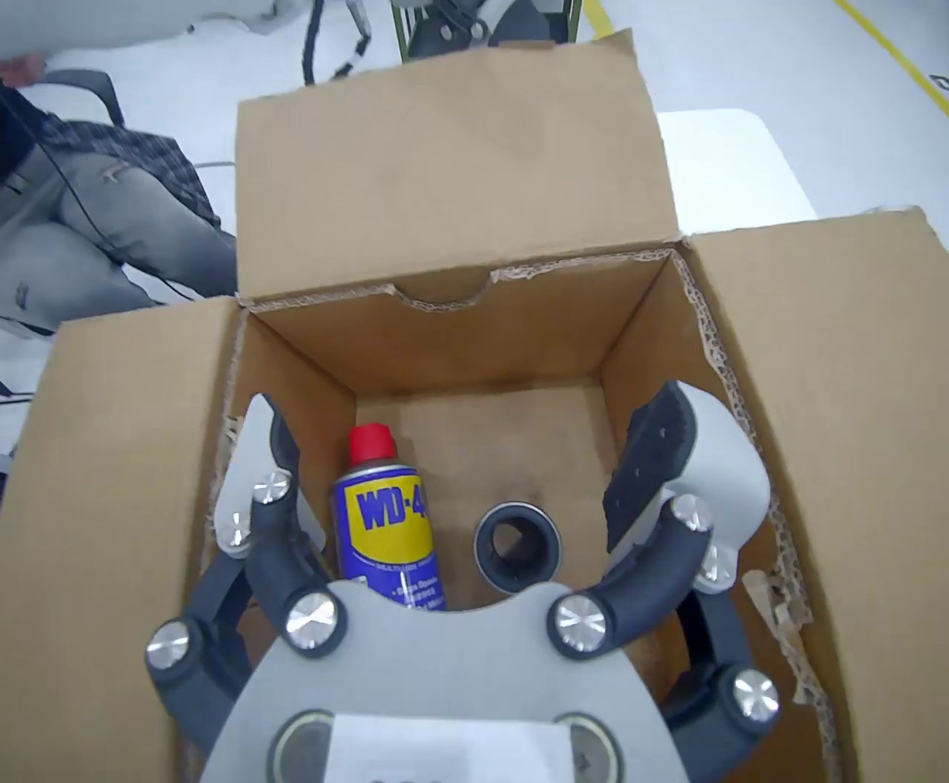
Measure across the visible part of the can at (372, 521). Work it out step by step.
Physical size ≈ 6.0 cm
Endpoints: (334, 529), (426, 512)
Size in pixels = √((426 − 334)² + (529 − 512)²) = 94 px
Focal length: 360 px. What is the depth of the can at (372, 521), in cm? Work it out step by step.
Depth = focal length × physical size ÷ size in pixels = 360 × 6.0 ÷ 94 = 23.0 cm
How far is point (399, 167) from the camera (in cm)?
17.9
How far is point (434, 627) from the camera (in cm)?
5.6
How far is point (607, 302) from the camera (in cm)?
19.8
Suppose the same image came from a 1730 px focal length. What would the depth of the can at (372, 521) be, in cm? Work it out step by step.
Depth = focal length × physical size ÷ size in pixels = 1730 × 6.0 ÷ 94 = 110.4 cm
